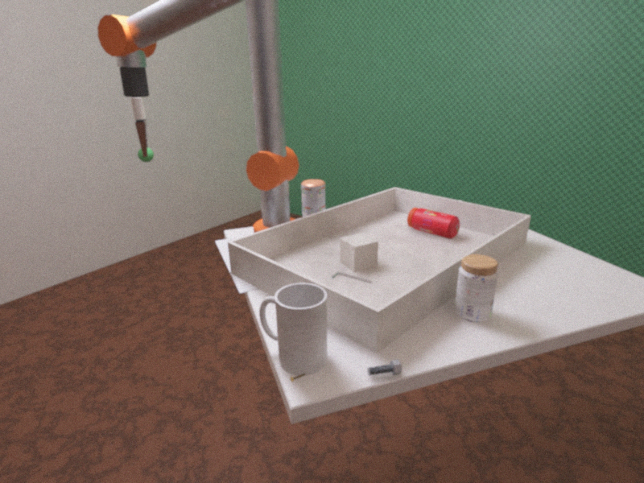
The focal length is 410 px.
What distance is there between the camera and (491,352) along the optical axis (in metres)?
0.64

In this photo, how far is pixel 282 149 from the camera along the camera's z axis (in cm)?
99.5

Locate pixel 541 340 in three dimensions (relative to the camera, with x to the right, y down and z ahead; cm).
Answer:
(35.4, 15.9, 66.2)

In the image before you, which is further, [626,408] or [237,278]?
[626,408]

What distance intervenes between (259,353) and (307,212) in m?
1.18

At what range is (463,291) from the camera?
69.9 cm

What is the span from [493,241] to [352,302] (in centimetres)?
39.4

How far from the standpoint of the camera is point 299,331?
564mm

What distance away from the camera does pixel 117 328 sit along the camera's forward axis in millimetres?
2318

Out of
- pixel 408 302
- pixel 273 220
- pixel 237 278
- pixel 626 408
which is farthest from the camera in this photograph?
pixel 626 408

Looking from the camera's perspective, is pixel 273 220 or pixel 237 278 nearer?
pixel 237 278

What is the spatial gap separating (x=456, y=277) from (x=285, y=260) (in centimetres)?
38.2

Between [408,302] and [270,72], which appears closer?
[408,302]

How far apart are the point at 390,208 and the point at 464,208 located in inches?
9.18

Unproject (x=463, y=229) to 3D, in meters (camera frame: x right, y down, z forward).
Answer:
(0.384, -0.032, 1.116)

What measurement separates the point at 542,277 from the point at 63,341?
7.676 feet

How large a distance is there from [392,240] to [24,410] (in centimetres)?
177.3

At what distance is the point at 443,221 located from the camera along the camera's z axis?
1033 millimetres

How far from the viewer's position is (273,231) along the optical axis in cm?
94.5

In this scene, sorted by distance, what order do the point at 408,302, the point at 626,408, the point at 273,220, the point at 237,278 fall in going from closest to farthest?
the point at 408,302, the point at 237,278, the point at 273,220, the point at 626,408

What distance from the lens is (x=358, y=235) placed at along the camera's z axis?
922 mm

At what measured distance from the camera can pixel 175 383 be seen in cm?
189.9

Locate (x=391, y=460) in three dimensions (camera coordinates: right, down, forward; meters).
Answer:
(0.255, 0.803, 1.504)
